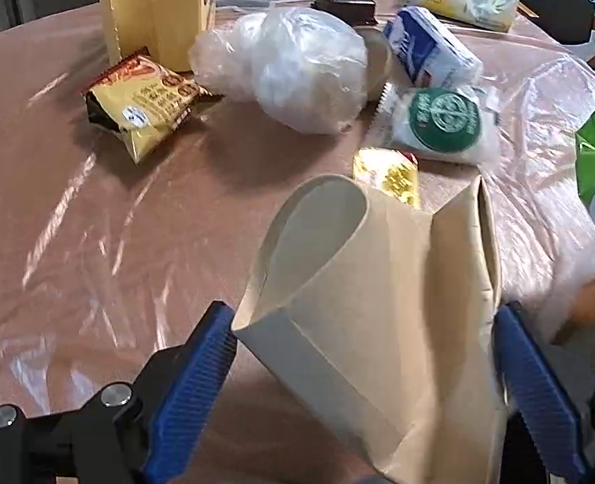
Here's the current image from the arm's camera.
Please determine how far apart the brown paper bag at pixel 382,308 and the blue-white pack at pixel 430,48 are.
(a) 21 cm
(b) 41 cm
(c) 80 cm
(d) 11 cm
(a) 21 cm
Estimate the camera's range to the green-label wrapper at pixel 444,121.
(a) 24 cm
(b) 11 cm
(a) 24 cm
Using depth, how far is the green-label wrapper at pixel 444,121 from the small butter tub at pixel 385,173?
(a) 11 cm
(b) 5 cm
(b) 5 cm
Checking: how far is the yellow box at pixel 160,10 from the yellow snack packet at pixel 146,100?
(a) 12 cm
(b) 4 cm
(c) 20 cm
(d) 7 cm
(d) 7 cm
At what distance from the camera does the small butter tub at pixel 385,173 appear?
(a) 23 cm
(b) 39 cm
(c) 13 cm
(a) 23 cm
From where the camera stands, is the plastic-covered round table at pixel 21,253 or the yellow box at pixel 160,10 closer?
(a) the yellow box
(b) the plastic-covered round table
(b) the plastic-covered round table
